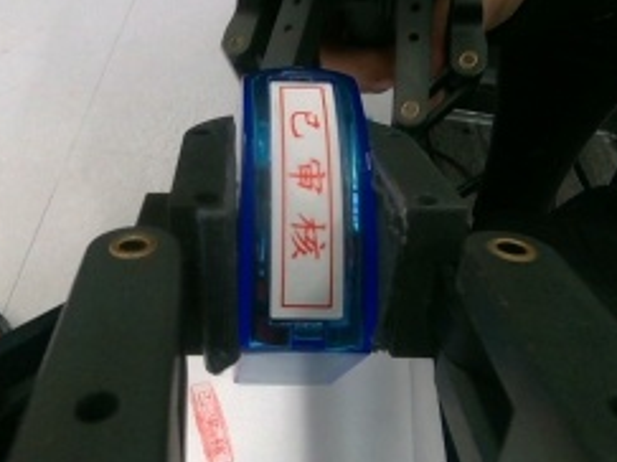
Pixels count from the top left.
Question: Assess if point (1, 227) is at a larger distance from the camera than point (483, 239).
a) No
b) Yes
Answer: b

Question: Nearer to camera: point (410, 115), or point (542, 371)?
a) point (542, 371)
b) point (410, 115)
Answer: a

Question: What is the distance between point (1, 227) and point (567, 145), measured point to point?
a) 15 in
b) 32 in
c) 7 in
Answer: a

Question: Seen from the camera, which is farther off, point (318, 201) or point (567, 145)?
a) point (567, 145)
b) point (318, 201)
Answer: a

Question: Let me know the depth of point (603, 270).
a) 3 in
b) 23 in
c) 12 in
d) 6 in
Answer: c

